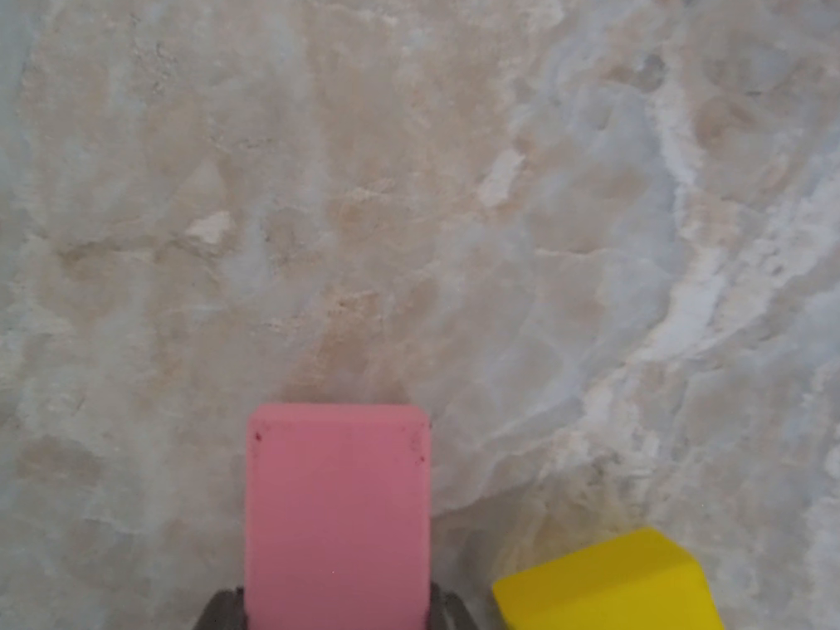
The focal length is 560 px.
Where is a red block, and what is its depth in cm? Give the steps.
Position in the image: (340, 476)
Edges: (246, 588), (428, 588)
Apparent span = 428 - 246 = 182 px
Physical span ≈ 2.7 cm
Distance from the camera = focal length · physical span / apparent span = 560 · 2.7 / 182 = 8.3 cm
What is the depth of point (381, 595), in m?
0.082
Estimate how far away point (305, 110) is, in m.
0.102
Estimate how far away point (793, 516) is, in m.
0.095
